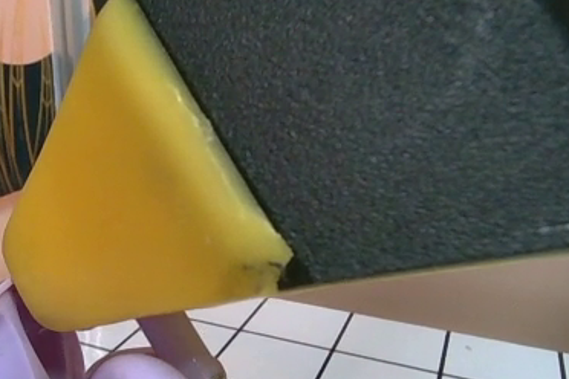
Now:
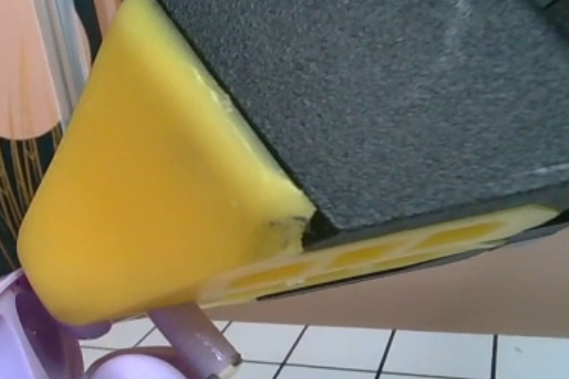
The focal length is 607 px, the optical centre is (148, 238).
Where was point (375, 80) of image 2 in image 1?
moved
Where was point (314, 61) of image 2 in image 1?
moved
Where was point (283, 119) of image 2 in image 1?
moved
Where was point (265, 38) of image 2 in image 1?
moved
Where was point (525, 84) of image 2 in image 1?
moved
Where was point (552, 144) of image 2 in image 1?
moved
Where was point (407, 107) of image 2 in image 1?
moved
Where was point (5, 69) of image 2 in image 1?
out of view
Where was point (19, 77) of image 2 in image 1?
out of view
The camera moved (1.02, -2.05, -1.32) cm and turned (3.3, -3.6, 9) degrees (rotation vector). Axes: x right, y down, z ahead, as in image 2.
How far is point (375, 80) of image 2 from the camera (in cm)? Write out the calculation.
Same point in image 1: it moved, so can't triangulate
Depth ~ 6.0 cm
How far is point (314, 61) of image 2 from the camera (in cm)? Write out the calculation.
Same point in image 1: it moved, so can't triangulate
Depth ~ 6.2 cm
